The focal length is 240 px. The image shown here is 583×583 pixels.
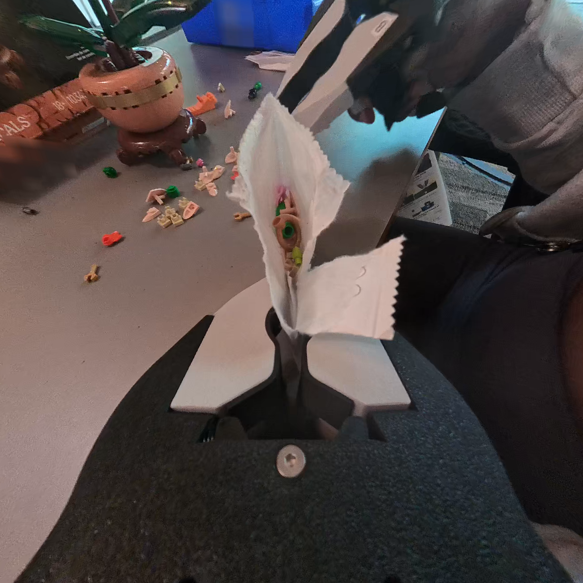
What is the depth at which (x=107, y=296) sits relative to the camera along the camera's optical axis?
0.17m

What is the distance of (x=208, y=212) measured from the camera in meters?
0.21

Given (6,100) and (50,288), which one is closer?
(50,288)

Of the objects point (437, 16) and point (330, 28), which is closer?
point (437, 16)

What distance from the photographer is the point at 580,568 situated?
122 mm

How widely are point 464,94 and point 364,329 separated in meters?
0.27

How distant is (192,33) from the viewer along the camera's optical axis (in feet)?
1.45

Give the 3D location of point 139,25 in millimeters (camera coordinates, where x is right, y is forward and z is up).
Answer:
(-107, 171, 186)

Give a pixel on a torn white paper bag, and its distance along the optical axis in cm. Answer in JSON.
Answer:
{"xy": [284, 202], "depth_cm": 9.7}

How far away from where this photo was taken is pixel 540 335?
0.17 m

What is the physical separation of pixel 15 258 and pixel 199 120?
0.21 m

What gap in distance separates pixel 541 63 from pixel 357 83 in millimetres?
154

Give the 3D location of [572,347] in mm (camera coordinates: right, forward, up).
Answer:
(177, 154, -36)

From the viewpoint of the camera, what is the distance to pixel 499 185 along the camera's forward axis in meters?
1.20

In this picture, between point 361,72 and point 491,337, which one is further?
point 491,337

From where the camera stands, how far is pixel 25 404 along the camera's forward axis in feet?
0.45

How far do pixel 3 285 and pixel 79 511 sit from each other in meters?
0.23

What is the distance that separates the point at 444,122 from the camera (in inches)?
12.00
